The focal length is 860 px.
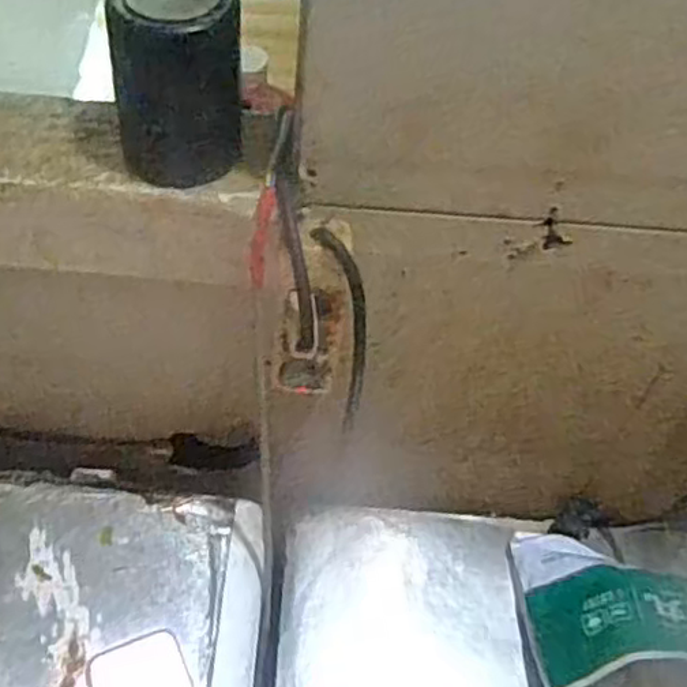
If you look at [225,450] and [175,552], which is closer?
[175,552]

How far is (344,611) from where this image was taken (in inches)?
35.27

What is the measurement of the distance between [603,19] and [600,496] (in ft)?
1.809

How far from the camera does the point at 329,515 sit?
0.956m

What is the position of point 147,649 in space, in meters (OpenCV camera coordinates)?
(-0.177, 0.277, 0.759)

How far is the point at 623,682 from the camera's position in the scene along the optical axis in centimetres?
76.1

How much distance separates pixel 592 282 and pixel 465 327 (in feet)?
0.360

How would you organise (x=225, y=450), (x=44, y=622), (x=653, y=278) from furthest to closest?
(x=225, y=450)
(x=44, y=622)
(x=653, y=278)

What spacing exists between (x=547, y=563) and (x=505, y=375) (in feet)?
0.759

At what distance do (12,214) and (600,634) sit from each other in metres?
0.631

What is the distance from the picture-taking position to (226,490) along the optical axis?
93.8cm

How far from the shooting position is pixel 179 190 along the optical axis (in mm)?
616

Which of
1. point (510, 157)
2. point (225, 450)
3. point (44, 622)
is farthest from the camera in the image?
point (225, 450)

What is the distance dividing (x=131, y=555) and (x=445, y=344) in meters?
0.363

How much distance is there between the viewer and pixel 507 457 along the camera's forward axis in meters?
0.893

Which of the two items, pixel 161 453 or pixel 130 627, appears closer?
pixel 130 627

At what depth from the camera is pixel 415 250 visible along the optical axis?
0.672m

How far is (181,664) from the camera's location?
0.757 metres

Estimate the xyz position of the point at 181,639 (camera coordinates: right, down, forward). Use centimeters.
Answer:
(-14.8, 27.2, 77.1)

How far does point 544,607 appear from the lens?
0.831m

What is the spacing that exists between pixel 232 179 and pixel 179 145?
50 millimetres

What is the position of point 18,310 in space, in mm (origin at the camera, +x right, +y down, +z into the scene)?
(-295, -30, 763)

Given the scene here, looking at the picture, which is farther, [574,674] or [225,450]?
[225,450]
